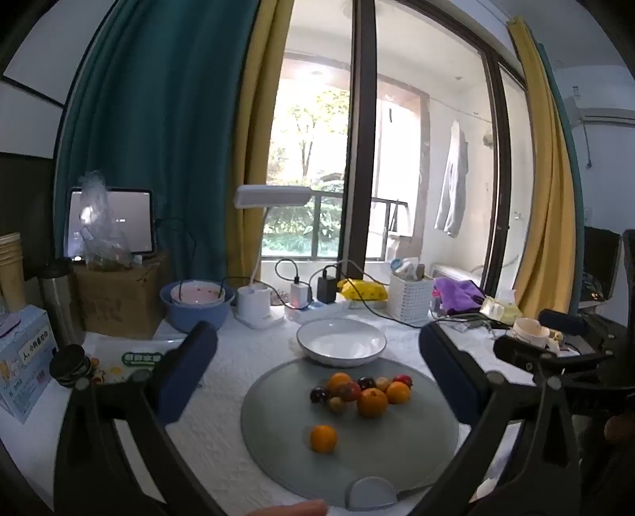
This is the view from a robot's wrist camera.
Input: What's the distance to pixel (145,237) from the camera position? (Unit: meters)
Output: about 0.483 m
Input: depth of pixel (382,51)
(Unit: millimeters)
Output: about 1177 mm
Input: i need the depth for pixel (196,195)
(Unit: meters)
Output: about 0.528 m
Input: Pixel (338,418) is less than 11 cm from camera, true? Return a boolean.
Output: false
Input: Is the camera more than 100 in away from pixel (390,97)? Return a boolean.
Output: false
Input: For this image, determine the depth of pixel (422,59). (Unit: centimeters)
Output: about 120.5 cm
